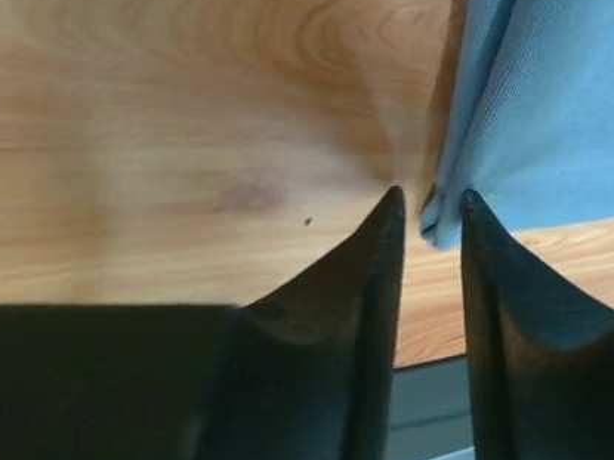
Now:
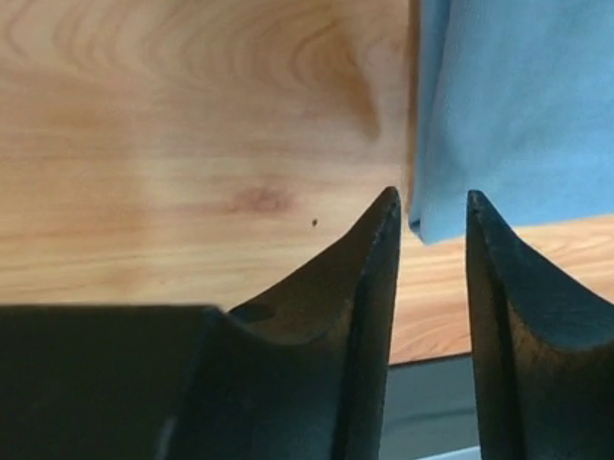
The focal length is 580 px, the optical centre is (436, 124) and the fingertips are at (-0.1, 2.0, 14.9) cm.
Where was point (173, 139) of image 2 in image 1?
[156, 127]
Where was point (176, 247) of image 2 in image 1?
[154, 253]
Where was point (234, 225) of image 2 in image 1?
[219, 226]
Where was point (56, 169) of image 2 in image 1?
[17, 162]
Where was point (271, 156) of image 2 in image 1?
[264, 146]
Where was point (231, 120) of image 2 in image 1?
[223, 105]
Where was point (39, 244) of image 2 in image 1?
out of view
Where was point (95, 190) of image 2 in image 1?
[64, 186]
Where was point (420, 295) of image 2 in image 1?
[417, 296]
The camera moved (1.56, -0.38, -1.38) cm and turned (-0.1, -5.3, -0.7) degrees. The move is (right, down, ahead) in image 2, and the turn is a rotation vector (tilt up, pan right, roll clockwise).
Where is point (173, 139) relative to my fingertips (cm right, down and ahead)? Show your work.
Match in image 1: (156, 127)
Lens distortion: small
Corrected for the turn = (156, 127) rotated by (0.1, 5.3, 0.7) degrees = (219, 123)
Parallax in x = 219 - 173 = 46 px
Pixels from centre = 219 - 436 = -217 px
Depth = (focal length * move right - pixels from centre * move ahead) / parallax = (580 * 1.56 - (-217) * (-1.38)) / 46 = (904.8 - 299.46) / 46 = 605.34 / 46 = 13.2 cm
Right of the camera = (x - centre x) * depth / focal length = (173 - 436) * 13.2 / 580 = -6.0 cm
Down from the camera = (y - centre y) * depth / focal length = (139 - 124) * 13.2 / 580 = 0.3 cm
From the fingertips = (right, down, depth) - fingertips = (-6.0, 0.3, 13.2) - (-0.1, 2.0, 14.9) = (-5.9, -1.7, -1.7) cm
Would the fingertips close on that exact spot? no
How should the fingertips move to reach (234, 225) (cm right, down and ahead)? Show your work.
Match in image 1: (219, 226)
Lens distortion: small
Corrected for the turn = (219, 226) rotated by (0.1, 5.3, 0.7) degrees = (277, 220)
Parallax in x = 277 - 234 = 43 px
Pixels from centre = 277 - 436 = -159 px
Depth = (focal length * move right - pixels from centre * move ahead) / parallax = (580 * 1.56 - (-159) * (-1.38)) / 43 = (904.8 - 219.42) / 43 = 685.38 / 43 = 15.9 cm
Right of the camera = (x - centre x) * depth / focal length = (234 - 436) * 15.9 / 580 = -5.5 cm
Down from the camera = (y - centre y) * depth / focal length = (225 - 124) * 15.9 / 580 = 2.8 cm
From the fingertips = (right, down, depth) - fingertips = (-5.5, 2.8, 15.9) - (-0.1, 2.0, 14.9) = (-5.4, 0.8, 1.0) cm
Would the fingertips close on that exact spot? no
